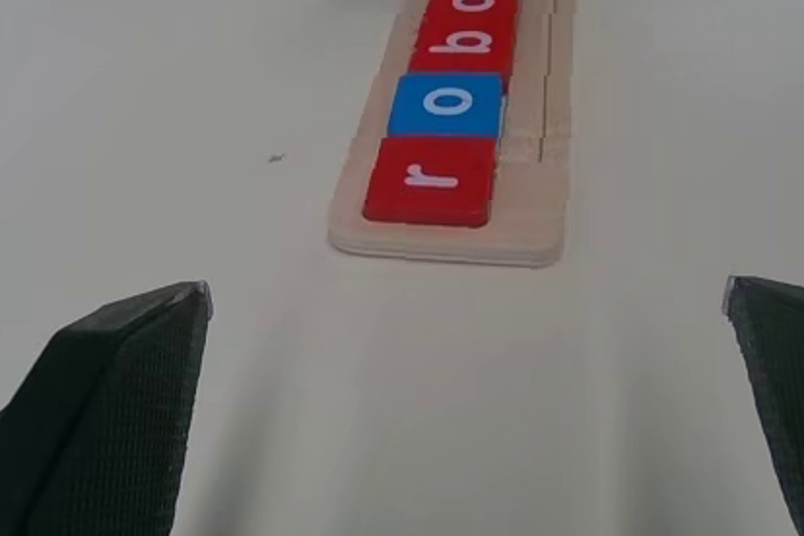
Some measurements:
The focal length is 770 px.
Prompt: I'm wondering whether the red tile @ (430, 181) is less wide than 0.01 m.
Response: No.

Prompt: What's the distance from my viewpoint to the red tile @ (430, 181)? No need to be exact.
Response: About 8 in.

